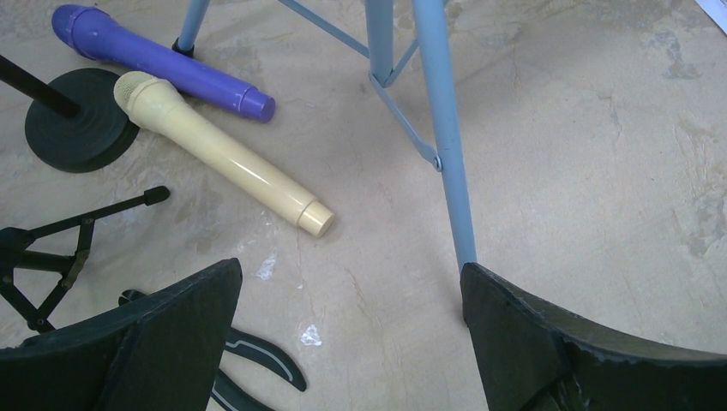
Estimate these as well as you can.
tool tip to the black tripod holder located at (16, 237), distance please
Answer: Roughly 261 mm.
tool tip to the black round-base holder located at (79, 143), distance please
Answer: Roughly 344 mm.
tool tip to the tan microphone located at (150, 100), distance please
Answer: Roughly 284 mm.
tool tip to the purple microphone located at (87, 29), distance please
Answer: Roughly 383 mm.
